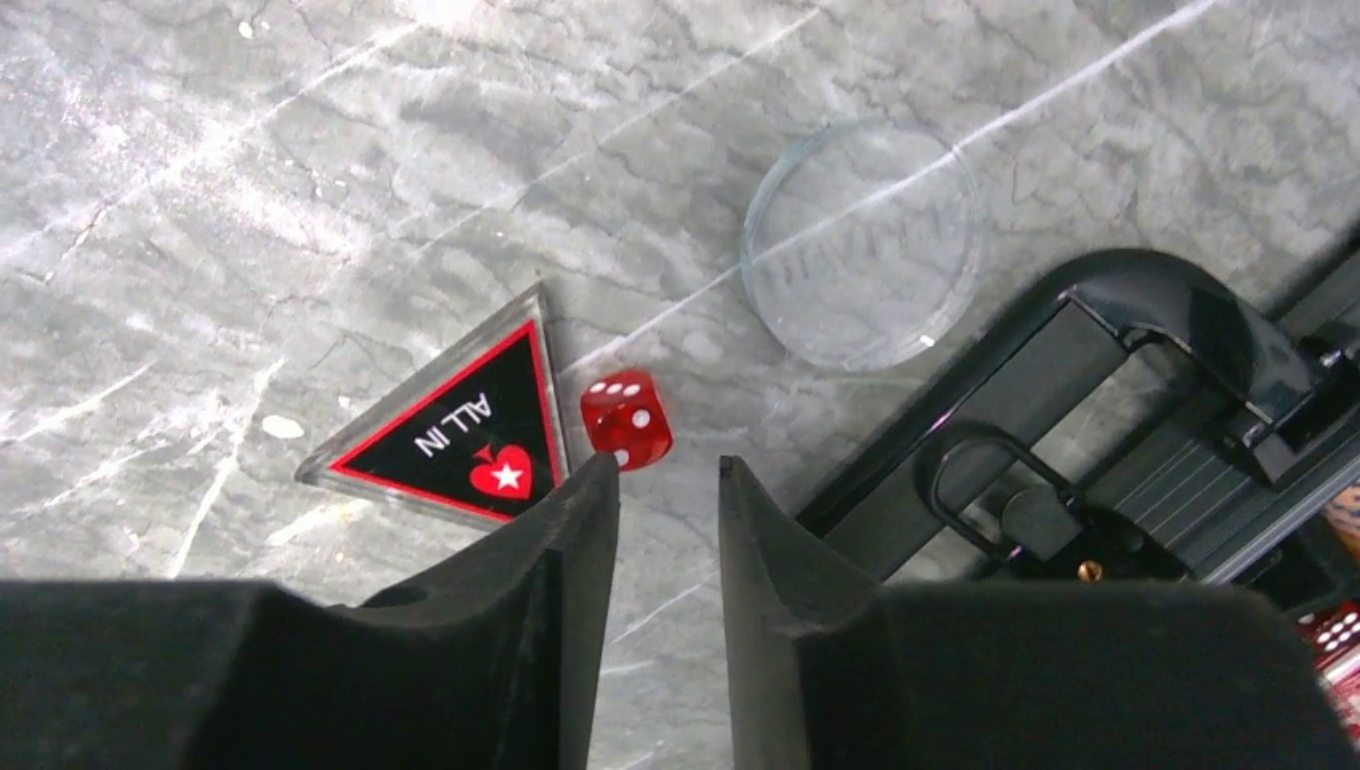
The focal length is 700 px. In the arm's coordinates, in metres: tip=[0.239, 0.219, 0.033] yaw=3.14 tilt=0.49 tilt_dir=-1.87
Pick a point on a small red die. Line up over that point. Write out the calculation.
Small red die: pixel (626, 421)
Where the gripper would land: (657, 428)
Offset right in the image ≈ -0.008 m
Offset up in the image ≈ 0.002 m
Image right, in the arm's axes = (cos(yaw), sin(yaw)) = (cos(3.14), sin(3.14)) = (-1.000, 0.002)
Image up, in the arm's axes = (-sin(yaw), cos(yaw)) = (-0.002, -1.000)
Move = offset right × image right + offset up × image up = -0.008 × (-1.000, 0.002) + 0.002 × (-0.002, -1.000) = (0.008, -0.002) m
Goal = tip + move = (0.239, 0.219) + (0.008, -0.002) = (0.247, 0.217) m
Distance to move = √(0.008² + (-0.002)²) = 0.008 m
Lined up before the move (within 0.02 m)? 0.008 < 0.02, so yes
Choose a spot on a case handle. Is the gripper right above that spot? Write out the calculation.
Case handle: pixel (1179, 344)
Where the gripper would land: (657, 428)
Offset right in the image ≈ 0.119 m
Offset up in the image ≈ 0.021 m
Image right, in the arm's axes = (cos(yaw), sin(yaw)) = (cos(3.14), sin(3.14)) = (-1.000, 0.002)
Image up, in the arm's axes = (-sin(yaw), cos(yaw)) = (-0.002, -1.000)
Move = offset right × image right + offset up × image up = 0.119 × (-1.000, 0.002) + 0.021 × (-0.002, -1.000) = (-0.119, -0.021) m
Goal = tip + move = (0.239, 0.219) + (-0.119, -0.021) = (0.120, 0.198) m
Distance to move = √((-0.119)² + (-0.021)²) = 0.121 m
Lined up (within 0.02 m)? 0.121 ≥ 0.02, so no
